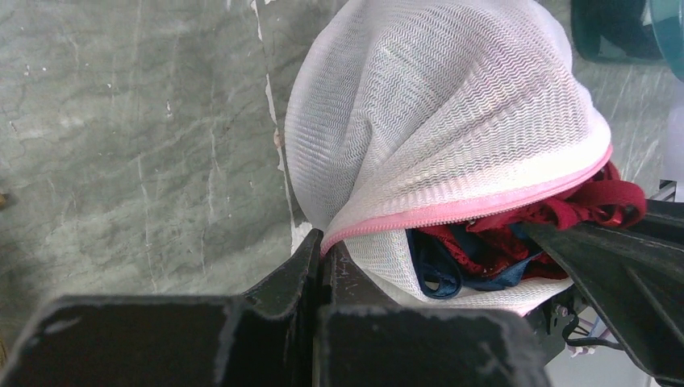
I'd like to know which is nearer the camera: the point at 390,121 or the point at 330,17.

It's the point at 390,121.

What distance separates the point at 599,199 from the camera?

That's 12.6 cm.

In the actual world, the point at 98,35 is how far from the point at 330,17?

About 11.0 cm apart.

Could you figure out which of the point at 98,35 and the point at 440,195 is farther away?

My answer is the point at 98,35.

Find the distance between the point at 146,95 and the camera.

Maybe 14.9 cm.

